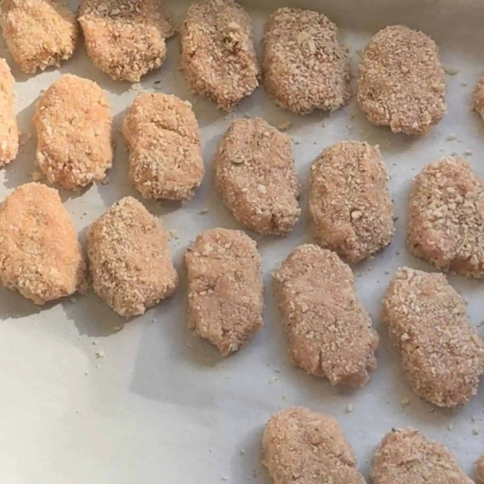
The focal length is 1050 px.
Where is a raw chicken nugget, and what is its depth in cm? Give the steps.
Pixel: (324, 317)
Edge pixels: (297, 247), (355, 385)
Size in pixels = sqrt((355 - 297)^2 + (385 - 247)^2) = 150 px
Physical size: about 5.8 cm
Distance from the camera = focal length * physical size / size in pixels = 1050 * 5.8 / 150 = 40.6 cm
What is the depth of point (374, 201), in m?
0.42
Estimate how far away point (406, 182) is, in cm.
43.7
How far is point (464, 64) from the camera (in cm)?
45.2
